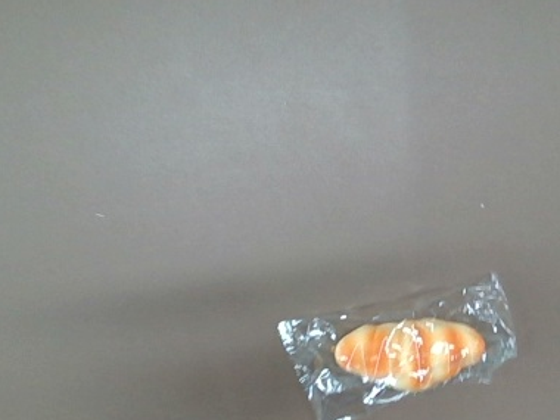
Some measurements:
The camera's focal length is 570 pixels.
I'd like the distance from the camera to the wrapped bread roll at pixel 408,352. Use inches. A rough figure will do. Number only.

20

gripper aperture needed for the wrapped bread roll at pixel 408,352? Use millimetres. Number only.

64

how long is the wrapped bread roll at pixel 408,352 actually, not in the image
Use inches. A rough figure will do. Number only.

5

